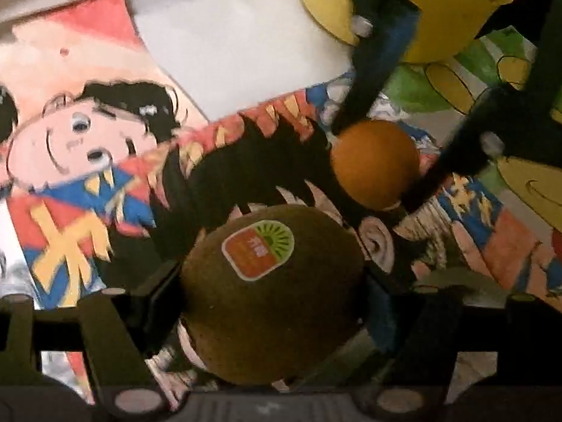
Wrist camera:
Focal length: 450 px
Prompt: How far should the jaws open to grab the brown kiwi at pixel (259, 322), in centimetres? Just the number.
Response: 6.2

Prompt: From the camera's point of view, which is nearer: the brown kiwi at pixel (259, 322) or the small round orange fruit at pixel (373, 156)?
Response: brown kiwi

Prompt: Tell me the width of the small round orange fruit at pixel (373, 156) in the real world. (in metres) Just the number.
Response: 0.032

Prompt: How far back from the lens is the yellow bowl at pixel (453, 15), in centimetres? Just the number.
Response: 29.6

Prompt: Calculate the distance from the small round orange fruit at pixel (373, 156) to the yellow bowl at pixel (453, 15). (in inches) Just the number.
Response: 7.8

